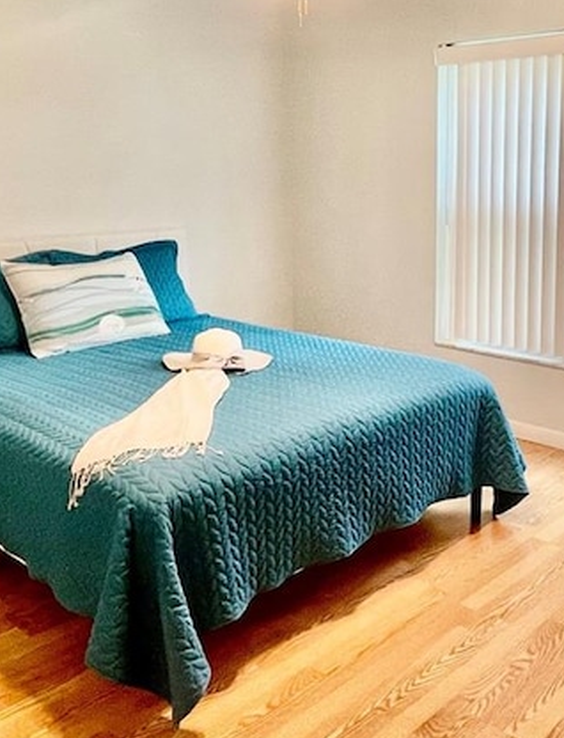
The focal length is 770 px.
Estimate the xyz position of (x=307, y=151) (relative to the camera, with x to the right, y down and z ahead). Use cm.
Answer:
(15, -127, 437)

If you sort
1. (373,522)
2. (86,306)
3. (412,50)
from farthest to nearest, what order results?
1. (412,50)
2. (86,306)
3. (373,522)

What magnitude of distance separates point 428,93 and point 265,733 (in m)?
2.99

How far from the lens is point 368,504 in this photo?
2.40m

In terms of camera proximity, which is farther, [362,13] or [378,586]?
[362,13]

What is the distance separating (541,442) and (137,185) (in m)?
2.33

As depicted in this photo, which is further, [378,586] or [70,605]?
[378,586]

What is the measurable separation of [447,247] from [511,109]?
75 cm

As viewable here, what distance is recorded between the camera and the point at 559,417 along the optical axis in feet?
11.9

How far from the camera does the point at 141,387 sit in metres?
2.62

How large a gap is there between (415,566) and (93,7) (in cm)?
280

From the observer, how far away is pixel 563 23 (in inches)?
126

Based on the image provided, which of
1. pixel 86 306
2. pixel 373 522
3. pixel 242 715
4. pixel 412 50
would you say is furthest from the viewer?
pixel 412 50

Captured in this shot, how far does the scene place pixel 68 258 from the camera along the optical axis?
338cm

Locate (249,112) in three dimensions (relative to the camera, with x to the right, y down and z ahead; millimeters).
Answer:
(-183, -1441, 4200)

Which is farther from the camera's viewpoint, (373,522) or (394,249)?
(394,249)

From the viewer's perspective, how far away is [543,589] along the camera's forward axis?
249 centimetres

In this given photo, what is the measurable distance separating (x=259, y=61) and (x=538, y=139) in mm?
1652

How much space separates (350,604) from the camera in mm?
2449

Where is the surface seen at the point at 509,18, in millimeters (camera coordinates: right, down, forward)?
(1042, -1604, 3370)

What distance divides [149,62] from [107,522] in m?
2.62

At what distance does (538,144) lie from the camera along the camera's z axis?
3427 mm

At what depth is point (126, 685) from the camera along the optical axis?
6.64 feet
